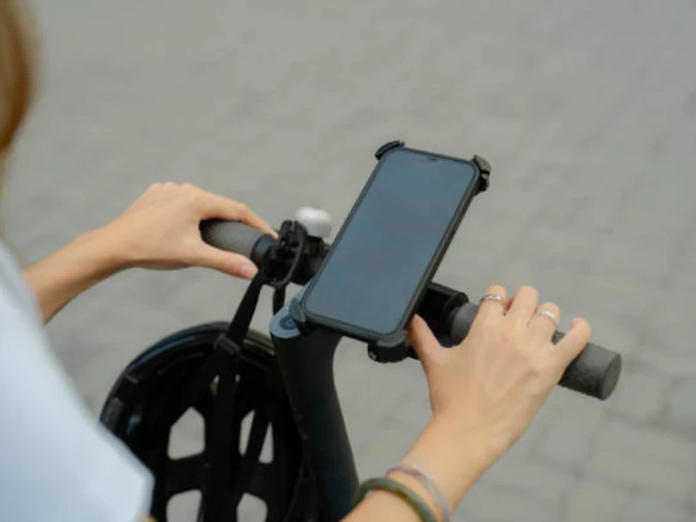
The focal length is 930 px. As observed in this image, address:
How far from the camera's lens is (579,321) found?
2.76ft

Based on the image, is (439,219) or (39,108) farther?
(39,108)

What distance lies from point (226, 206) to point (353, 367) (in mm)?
1295

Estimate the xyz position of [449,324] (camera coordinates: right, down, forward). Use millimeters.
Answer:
(95, 60, 875)

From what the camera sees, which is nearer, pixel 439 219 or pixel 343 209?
pixel 439 219

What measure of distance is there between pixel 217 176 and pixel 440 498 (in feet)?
7.42

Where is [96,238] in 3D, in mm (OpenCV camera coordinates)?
(-289, -25, 1061)

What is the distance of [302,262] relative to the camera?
3.08 ft

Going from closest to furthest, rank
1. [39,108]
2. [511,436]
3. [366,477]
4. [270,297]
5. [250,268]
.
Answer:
[511,436] < [250,268] < [366,477] < [270,297] < [39,108]

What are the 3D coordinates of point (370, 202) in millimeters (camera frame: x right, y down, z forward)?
(22, -58, 909)

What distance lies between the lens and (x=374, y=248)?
868mm

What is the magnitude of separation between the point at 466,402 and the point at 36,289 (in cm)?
52

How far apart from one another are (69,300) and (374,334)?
17.3 inches

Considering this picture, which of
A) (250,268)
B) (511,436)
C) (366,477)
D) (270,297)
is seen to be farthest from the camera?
(270,297)

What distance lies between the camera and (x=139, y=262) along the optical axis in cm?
105

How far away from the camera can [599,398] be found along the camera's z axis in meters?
0.85

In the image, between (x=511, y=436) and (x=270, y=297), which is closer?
(x=511, y=436)

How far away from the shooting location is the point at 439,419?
81cm

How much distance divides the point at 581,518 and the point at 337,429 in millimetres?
1126

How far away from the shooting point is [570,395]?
2219 millimetres

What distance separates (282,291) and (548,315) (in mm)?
259

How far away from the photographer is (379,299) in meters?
0.83

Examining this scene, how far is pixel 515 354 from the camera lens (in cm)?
82
